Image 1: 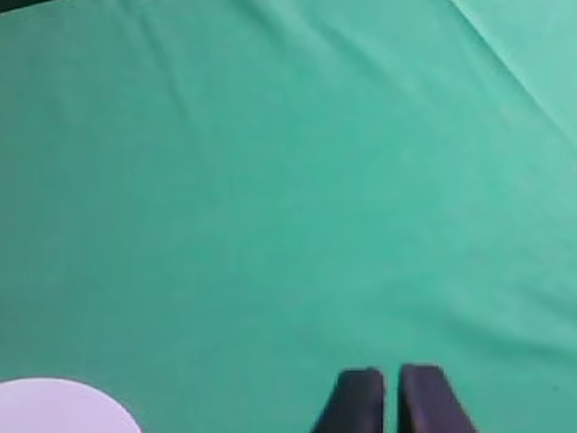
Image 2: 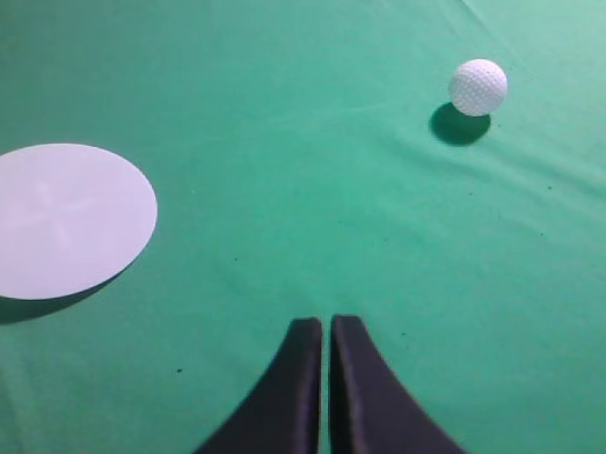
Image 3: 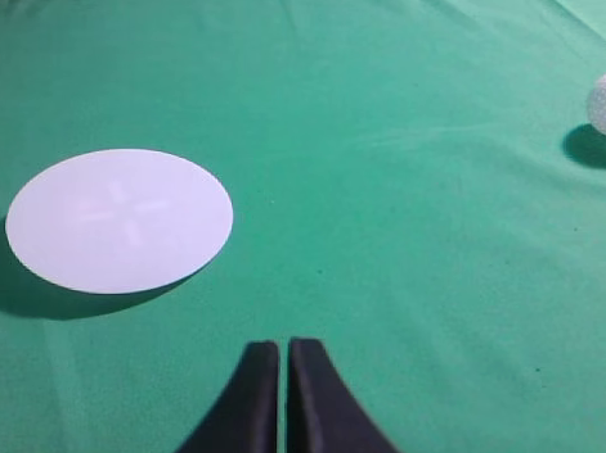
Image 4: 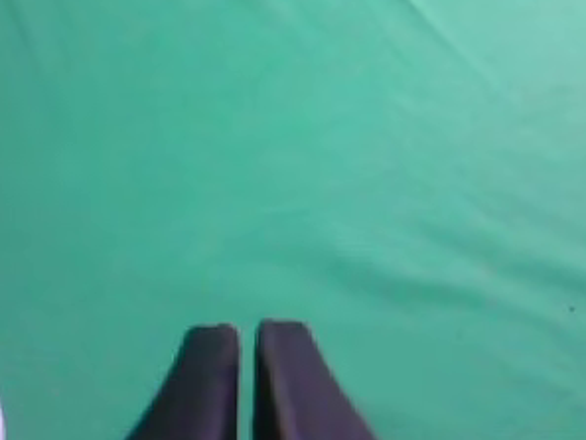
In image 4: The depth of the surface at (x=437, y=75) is 54.3 centimetres.
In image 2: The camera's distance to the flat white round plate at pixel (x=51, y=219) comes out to 34.3 centimetres.
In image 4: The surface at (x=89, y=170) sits 50.4 centimetres from the camera.
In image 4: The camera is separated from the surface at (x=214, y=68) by 55.2 centimetres.
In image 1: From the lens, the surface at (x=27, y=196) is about 53.4 centimetres away.
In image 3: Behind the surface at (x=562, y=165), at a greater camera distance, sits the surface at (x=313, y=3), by 19.9 centimetres.
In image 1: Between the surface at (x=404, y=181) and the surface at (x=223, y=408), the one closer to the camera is the surface at (x=223, y=408).
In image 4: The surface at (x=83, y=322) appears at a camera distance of 44.5 centimetres.
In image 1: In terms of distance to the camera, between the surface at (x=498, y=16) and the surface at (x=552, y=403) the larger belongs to the surface at (x=498, y=16).
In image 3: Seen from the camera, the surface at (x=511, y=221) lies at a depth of 33.5 centimetres.
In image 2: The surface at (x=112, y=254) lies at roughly 33.2 centimetres from the camera.
